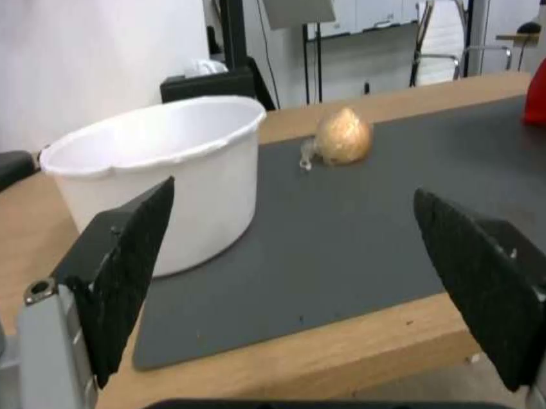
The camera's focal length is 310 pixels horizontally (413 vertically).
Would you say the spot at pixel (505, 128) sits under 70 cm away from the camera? Yes
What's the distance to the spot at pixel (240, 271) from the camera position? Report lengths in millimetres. ~291 mm
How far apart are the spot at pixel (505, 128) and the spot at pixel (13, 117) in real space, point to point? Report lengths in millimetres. ~1031 mm
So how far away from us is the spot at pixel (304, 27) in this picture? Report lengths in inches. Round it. ~106 in
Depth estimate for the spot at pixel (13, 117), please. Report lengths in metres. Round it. ~0.73 m
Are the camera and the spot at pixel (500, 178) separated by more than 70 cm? No
